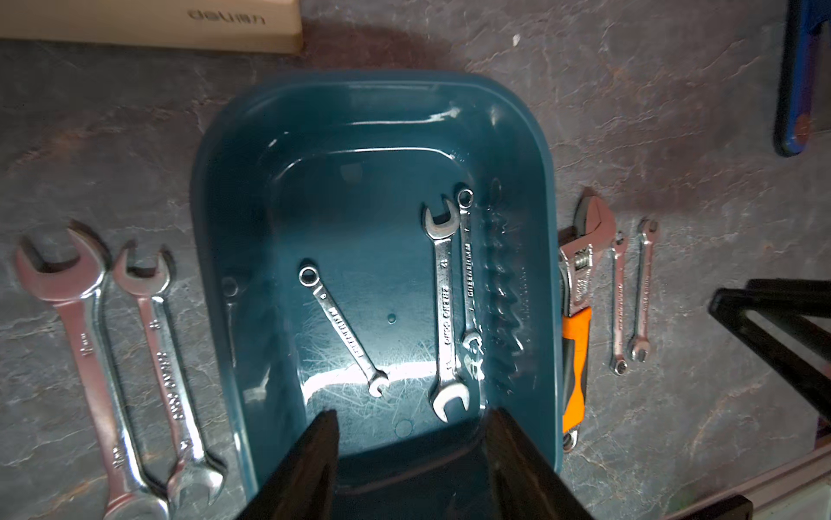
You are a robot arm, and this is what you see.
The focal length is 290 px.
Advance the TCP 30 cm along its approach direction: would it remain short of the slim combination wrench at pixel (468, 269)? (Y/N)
N

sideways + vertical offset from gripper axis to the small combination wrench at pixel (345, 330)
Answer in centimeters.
left: 4.4 / down: 3.7

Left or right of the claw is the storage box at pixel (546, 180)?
right

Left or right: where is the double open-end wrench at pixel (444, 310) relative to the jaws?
right

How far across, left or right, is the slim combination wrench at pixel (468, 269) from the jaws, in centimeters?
right: 4.0

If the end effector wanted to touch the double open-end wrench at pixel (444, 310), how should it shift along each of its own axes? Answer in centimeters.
right: 2.3 / down: 3.7 / forward: 10.7

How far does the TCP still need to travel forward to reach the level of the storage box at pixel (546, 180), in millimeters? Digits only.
89

